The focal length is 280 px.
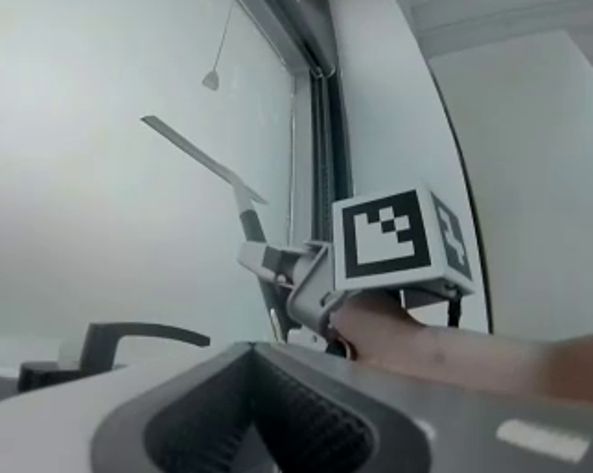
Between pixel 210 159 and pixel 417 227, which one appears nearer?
pixel 417 227

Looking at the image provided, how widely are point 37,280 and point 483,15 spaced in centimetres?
228.4

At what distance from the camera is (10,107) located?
0.14 m

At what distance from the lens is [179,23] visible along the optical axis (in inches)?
13.16

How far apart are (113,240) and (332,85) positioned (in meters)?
0.70

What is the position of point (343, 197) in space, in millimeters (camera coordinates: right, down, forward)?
(104, -84, 611)

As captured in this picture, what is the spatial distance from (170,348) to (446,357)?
24.2 cm

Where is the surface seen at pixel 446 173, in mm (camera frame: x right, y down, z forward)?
(323, -128, 562)

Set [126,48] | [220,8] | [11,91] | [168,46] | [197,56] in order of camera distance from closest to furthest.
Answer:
[11,91], [126,48], [168,46], [197,56], [220,8]

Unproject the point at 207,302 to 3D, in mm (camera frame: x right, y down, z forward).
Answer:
(-114, 88, 346)

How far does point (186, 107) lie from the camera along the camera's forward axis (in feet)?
1.12

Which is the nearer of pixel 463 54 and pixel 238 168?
pixel 238 168

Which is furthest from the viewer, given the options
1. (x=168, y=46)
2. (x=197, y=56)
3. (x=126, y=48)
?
(x=197, y=56)

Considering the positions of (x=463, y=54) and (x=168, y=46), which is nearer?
(x=168, y=46)

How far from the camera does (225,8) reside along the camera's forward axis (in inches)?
17.91

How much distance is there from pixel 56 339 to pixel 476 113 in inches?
32.38

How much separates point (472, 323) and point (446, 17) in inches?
73.08

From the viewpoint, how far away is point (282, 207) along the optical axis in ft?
1.88

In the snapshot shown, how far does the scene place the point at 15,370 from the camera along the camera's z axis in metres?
0.14

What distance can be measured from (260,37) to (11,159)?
62.6 centimetres

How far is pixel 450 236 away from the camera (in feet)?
0.56

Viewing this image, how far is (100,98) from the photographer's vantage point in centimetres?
22.3

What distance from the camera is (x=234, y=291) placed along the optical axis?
15.77 inches
